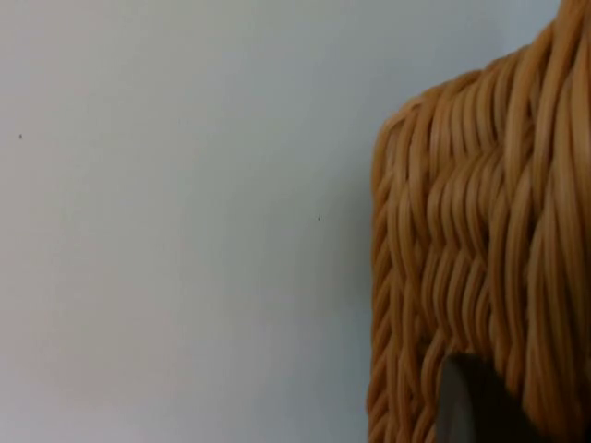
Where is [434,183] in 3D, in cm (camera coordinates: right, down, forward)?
(3.1, -1.1, 13.1)

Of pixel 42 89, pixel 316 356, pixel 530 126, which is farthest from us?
pixel 316 356

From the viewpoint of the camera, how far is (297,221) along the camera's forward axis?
0.789 ft

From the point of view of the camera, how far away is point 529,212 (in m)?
0.099

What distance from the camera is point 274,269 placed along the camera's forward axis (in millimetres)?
239

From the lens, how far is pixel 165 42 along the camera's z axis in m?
0.208

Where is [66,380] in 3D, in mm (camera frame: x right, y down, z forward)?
(-79, 51, 195)

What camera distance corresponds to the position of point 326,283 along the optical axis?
0.256 meters

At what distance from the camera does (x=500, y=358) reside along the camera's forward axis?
103 millimetres

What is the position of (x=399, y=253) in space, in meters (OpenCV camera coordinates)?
(0.025, 0.005, 0.141)

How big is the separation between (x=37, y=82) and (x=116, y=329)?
3.45 inches

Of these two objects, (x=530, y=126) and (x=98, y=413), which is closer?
(x=530, y=126)

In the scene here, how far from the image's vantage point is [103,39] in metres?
0.192

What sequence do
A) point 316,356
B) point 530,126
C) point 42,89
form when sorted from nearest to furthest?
point 530,126
point 42,89
point 316,356

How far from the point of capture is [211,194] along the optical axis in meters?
0.221

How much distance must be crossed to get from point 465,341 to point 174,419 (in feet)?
0.473

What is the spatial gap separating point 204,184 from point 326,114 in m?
0.065

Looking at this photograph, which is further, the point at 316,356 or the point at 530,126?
the point at 316,356

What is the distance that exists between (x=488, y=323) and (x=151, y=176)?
0.453 feet

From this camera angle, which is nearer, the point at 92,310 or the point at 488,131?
the point at 488,131

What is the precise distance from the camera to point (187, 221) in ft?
0.715

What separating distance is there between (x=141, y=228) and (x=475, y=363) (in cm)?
13.8

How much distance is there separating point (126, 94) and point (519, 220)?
148 mm
